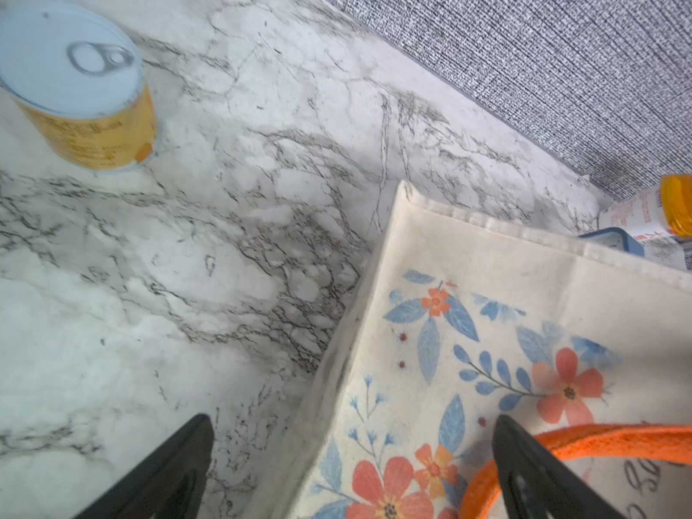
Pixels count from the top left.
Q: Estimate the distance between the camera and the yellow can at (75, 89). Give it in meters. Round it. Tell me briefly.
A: About 0.17 m.
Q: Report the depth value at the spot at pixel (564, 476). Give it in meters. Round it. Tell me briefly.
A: Estimated at 0.07 m.
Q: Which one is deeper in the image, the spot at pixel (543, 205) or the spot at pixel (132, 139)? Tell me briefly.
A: The spot at pixel (543, 205).
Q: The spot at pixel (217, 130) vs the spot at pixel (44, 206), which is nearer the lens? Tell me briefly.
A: The spot at pixel (44, 206), I think.
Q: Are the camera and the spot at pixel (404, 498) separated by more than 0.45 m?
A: no
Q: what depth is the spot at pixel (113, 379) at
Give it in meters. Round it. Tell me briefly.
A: Roughly 0.19 m from the viewpoint.
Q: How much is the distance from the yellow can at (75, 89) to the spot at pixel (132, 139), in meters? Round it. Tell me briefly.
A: ~0.04 m
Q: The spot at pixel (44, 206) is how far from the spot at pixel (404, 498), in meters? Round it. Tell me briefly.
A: That's roughly 0.30 m.
